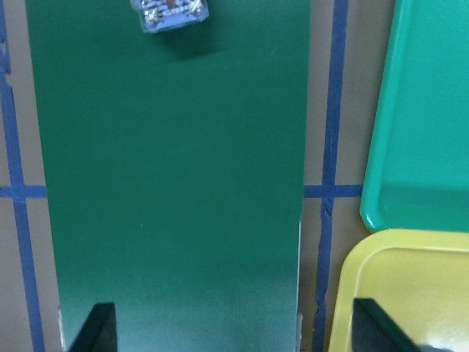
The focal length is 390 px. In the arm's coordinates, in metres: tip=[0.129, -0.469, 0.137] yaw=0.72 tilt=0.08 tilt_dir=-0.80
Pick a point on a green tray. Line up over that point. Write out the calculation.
Green tray: pixel (415, 188)
Where the gripper would land: (222, 241)
Error right in the picture ≈ 0.149 m
Error up in the picture ≈ 0.014 m
Picture right, in the arm's axes = (cos(yaw), sin(yaw)) = (cos(0.72), sin(0.72)) = (0.752, 0.659)
Picture up, in the arm's axes = (-sin(yaw), cos(yaw)) = (-0.659, 0.752)
Move = error right * picture right + error up * picture up = 0.149 * (0.752, 0.659) + 0.014 * (-0.659, 0.752) = (0.103, 0.109) m
New position = tip + move = (0.129, -0.469) + (0.103, 0.109) = (0.232, -0.360) m
Length of the move = sqrt(0.103^2 + 0.109^2) = 0.150 m
Already lined up (within 0.02 m)? 0.150 >= 0.02, so no
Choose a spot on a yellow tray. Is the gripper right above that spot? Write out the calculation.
Yellow tray: pixel (414, 271)
Where the gripper would land: (222, 241)
Error right in the picture ≈ 0.156 m
Error up in the picture ≈ -0.054 m
Picture right, in the arm's axes = (cos(yaw), sin(yaw)) = (cos(0.72), sin(0.72)) = (0.752, 0.659)
Picture up, in the arm's axes = (-sin(yaw), cos(yaw)) = (-0.659, 0.752)
Move = error right * picture right + error up * picture up = 0.156 * (0.752, 0.659) + (-0.054) * (-0.659, 0.752) = (0.153, 0.062) m
New position = tip + move = (0.129, -0.469) + (0.153, 0.062) = (0.282, -0.407) m
Length of the move = sqrt(0.153^2 + 0.062^2) = 0.165 m
Lined up (within 0.02 m)? 0.165 >= 0.02, so no
